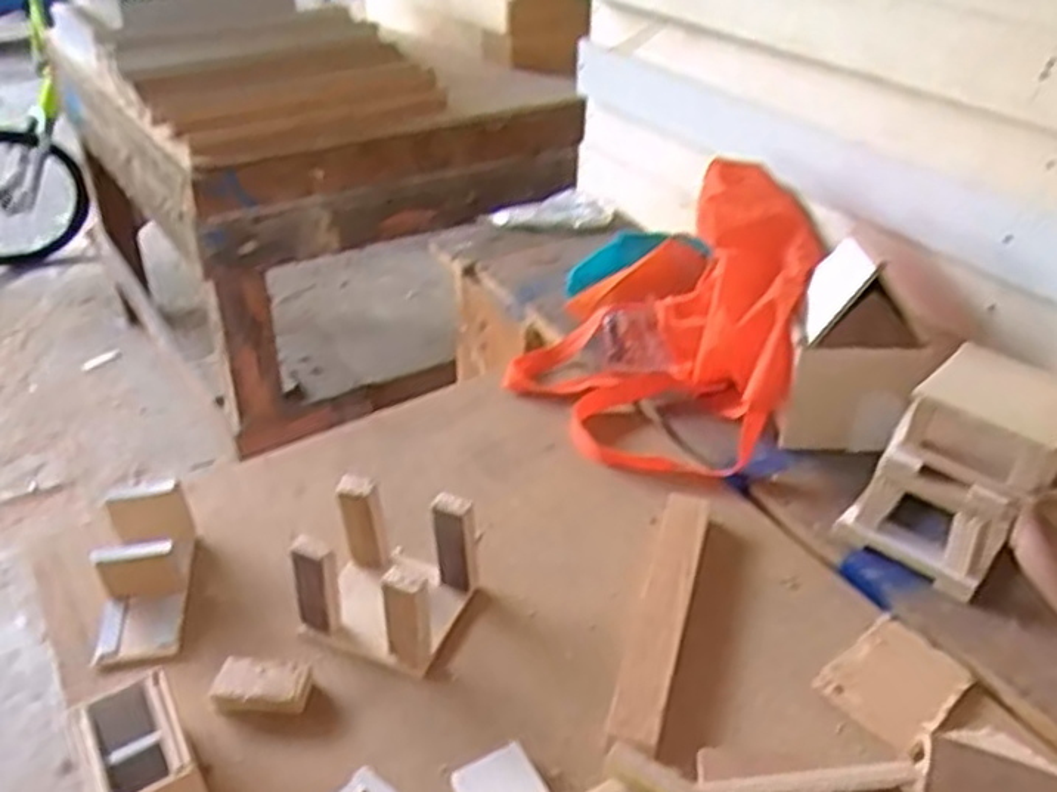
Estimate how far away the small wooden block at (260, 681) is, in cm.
62.2
